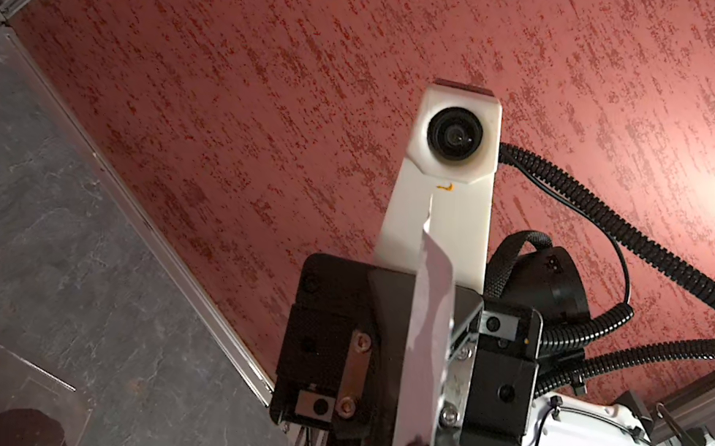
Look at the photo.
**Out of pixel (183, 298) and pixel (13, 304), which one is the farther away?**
pixel (183, 298)

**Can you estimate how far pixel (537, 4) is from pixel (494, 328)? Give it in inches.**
21.6 inches

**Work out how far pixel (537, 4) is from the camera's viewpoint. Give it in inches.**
24.1 inches

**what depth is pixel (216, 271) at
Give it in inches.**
32.0 inches

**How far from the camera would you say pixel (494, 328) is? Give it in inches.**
8.0 inches

